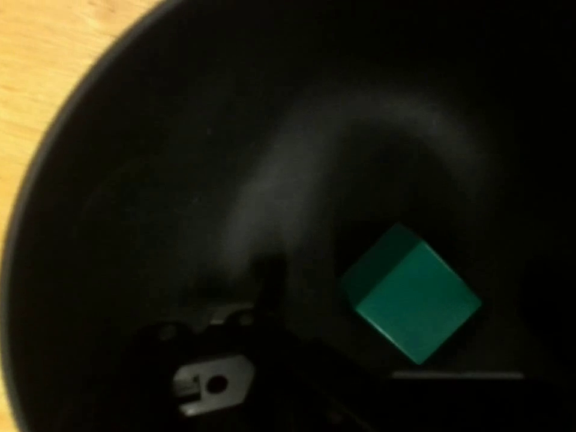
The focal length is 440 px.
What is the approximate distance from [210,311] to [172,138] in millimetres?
62

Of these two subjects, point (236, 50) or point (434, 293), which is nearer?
point (236, 50)

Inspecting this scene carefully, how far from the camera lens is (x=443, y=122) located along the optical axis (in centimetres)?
14.1

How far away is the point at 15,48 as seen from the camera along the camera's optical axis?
0.151m

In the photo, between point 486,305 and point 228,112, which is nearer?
point 228,112

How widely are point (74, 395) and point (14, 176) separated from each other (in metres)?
0.082

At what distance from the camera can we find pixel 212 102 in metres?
0.121

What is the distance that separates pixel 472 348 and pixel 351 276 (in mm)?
53

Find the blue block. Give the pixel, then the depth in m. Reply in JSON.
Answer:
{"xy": [419, 303], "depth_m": 0.136}

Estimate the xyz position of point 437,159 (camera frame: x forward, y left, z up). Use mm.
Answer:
(150, -52, 20)

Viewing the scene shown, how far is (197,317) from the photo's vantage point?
0.498 ft

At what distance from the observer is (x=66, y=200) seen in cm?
10.7

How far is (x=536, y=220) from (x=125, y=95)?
5.06 inches

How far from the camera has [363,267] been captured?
14.9 cm

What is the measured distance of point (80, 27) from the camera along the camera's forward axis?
150 millimetres

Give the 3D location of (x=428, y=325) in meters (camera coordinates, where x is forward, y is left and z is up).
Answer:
(0.137, -0.045, -0.035)

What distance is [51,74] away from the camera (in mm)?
152

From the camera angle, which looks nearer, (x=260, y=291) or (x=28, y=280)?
(x=28, y=280)
